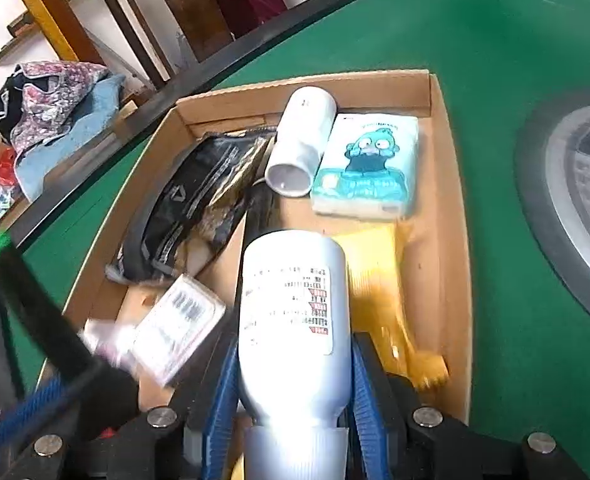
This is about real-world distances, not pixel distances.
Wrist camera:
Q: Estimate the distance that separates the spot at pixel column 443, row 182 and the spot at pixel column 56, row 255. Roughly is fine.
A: ~30 cm
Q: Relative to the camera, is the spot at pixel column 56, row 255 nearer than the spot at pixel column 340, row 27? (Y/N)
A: Y
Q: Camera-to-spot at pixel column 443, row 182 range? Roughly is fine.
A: ~19 cm
